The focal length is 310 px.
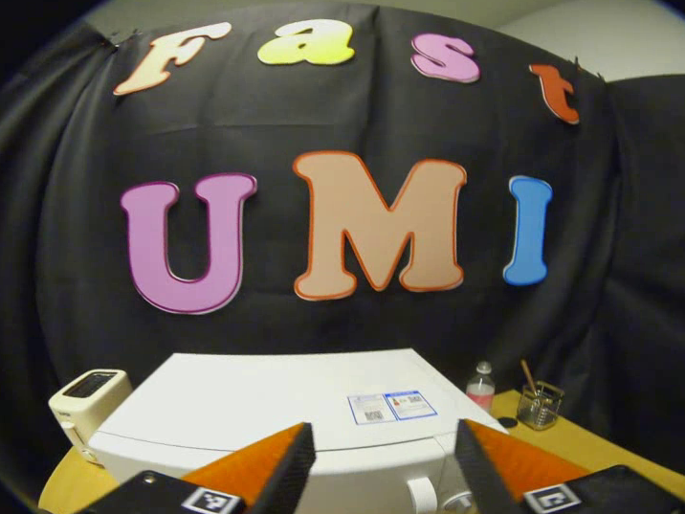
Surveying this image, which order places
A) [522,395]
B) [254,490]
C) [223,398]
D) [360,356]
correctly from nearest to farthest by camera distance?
[254,490] → [223,398] → [360,356] → [522,395]

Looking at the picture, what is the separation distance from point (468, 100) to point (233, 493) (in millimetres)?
818

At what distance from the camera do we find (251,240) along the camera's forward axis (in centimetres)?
54.8

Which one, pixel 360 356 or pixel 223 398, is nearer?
pixel 223 398

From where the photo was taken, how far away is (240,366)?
0.378m

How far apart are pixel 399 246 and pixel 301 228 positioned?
0.612 ft

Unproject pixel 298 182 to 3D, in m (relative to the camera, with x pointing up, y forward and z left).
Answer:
(0.160, 0.559, 0.084)

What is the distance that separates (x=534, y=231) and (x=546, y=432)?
1.731 ft

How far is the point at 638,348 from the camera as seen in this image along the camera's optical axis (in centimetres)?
51.5

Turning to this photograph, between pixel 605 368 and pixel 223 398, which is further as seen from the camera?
pixel 605 368

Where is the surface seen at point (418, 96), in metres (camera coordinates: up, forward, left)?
(0.421, 0.592, -0.156)

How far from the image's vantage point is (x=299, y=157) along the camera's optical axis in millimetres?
558

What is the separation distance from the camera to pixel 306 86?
56.7 cm

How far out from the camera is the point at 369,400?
28.4cm

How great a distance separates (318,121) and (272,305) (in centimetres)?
42.3

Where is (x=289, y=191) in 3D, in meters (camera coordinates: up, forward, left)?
(0.139, 0.558, 0.101)

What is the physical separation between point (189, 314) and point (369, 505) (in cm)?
49.3

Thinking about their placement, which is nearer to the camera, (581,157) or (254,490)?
(254,490)

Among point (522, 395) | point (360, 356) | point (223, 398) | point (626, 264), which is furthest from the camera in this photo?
point (626, 264)

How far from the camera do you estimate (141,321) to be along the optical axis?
52.3 cm

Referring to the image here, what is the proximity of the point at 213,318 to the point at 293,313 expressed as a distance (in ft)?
0.517

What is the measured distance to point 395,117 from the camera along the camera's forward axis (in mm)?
585

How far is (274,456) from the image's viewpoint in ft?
0.323
